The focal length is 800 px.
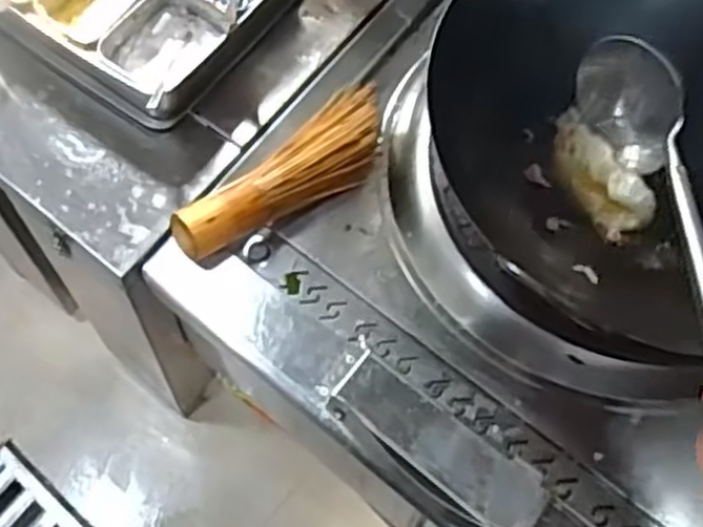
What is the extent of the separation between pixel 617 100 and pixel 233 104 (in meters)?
0.399

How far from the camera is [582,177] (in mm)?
883

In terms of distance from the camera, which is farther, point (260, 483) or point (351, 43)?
point (260, 483)

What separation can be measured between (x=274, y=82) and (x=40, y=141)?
27.5 cm

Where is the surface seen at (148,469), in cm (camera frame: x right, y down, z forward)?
(-37.8, 37.8, 146.7)

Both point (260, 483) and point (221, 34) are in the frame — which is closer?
point (221, 34)

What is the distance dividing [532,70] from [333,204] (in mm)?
250

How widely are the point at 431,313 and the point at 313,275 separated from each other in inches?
5.07

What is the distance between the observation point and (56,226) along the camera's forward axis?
825 mm

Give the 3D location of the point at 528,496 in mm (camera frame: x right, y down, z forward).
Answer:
(144, 197, 750)

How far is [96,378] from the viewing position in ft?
4.788

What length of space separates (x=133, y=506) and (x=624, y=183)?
3.352 ft

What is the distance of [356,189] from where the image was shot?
3.017 ft

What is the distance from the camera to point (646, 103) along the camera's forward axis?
861 mm

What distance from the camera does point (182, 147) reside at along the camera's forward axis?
863 mm

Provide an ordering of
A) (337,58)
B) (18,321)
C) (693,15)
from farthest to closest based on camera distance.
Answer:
(18,321) → (337,58) → (693,15)

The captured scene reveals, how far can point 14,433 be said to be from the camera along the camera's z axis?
1.434 m

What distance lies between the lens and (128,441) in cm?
146.1

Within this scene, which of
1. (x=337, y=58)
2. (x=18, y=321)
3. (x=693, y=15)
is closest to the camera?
(x=693, y=15)

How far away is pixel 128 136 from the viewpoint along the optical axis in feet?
2.832

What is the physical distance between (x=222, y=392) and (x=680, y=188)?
3.099ft

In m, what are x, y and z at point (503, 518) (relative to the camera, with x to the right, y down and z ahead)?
(0.122, 0.214, 0.739)

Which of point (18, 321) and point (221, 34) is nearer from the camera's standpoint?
point (221, 34)
